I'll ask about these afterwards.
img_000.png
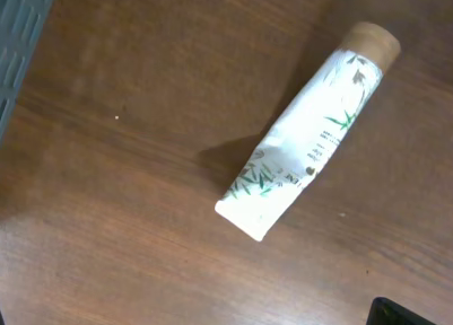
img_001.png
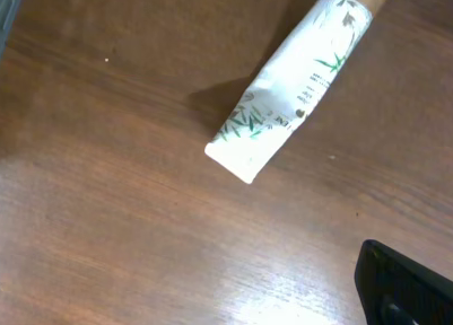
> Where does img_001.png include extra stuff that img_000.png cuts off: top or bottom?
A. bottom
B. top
A
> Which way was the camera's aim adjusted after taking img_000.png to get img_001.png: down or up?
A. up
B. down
B
